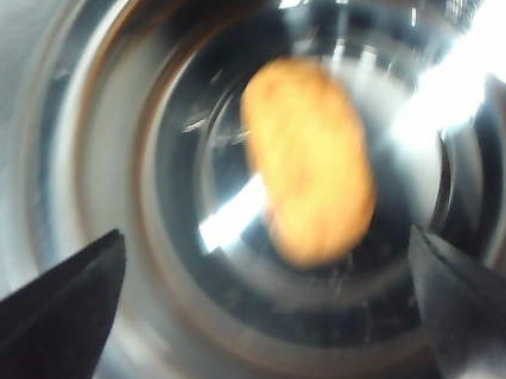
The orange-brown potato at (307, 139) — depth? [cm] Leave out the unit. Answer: 23
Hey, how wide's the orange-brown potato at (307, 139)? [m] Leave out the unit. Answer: 0.05
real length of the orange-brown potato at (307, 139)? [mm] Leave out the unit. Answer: 96
